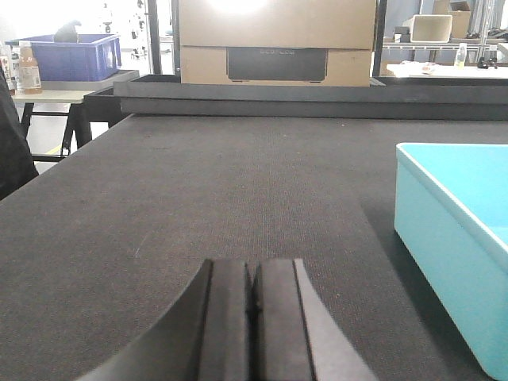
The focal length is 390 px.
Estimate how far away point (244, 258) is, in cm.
39.7
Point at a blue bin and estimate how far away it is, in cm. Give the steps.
Pixel: (90, 59)
Endpoints: (71, 43), (71, 80)
Size in the image = 80 − 43 = 37 px
Actual size ≈ 13.4 cm
Distance = focal length × actual size ÷ size in the image = 390 × 13.4 ÷ 37 = 141.2 cm
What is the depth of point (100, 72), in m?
1.529
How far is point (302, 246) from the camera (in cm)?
41.8
